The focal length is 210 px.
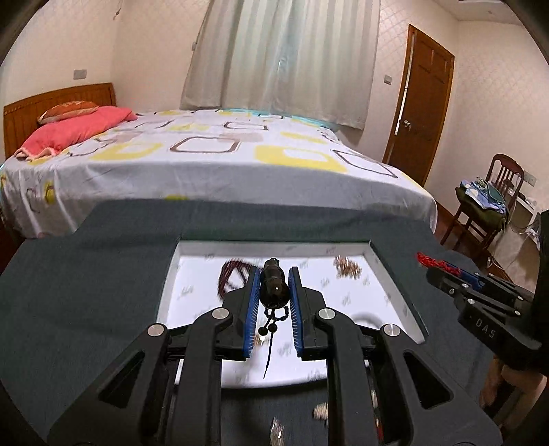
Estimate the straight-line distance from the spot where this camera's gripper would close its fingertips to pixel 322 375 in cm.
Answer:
15.3

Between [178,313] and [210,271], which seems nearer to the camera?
[178,313]

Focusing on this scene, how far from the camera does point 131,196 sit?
0.467 m

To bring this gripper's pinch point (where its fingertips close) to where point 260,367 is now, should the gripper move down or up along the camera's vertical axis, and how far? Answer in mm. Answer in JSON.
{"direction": "down", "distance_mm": 122}

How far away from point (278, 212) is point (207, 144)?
0.359 metres

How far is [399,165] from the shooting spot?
205.3 cm

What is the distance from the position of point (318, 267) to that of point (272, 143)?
53.2 cm

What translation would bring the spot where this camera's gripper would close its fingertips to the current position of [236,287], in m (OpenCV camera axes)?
(-0.053, 0.055, 0.147)

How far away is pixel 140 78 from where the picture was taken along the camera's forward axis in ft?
4.350

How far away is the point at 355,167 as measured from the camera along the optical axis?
0.621 metres

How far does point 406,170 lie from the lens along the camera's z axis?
82.46 inches

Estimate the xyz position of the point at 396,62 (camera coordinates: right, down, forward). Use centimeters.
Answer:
(124.1, -161.9, 142.3)

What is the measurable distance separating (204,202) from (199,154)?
0.164 meters

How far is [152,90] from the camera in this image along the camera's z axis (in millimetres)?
1425

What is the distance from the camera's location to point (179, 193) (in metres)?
0.488

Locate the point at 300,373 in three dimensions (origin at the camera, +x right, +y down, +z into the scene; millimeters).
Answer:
(28, 165, 186)

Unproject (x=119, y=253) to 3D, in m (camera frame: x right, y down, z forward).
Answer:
(-0.263, 0.054, 0.285)

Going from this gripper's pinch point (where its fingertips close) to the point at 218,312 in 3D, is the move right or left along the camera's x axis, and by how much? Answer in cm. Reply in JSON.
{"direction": "left", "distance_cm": 2.2}

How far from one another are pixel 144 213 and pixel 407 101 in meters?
2.398

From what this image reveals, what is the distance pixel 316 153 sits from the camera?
685 mm

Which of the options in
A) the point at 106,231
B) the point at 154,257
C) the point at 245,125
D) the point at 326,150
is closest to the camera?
the point at 154,257

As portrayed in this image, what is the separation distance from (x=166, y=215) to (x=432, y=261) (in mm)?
464

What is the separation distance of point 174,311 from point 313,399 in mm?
192

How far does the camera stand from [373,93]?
1619mm

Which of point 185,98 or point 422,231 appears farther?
point 185,98

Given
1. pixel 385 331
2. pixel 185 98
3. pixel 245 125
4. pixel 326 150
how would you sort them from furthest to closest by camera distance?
1. pixel 185 98
2. pixel 245 125
3. pixel 326 150
4. pixel 385 331

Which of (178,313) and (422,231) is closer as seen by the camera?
(178,313)
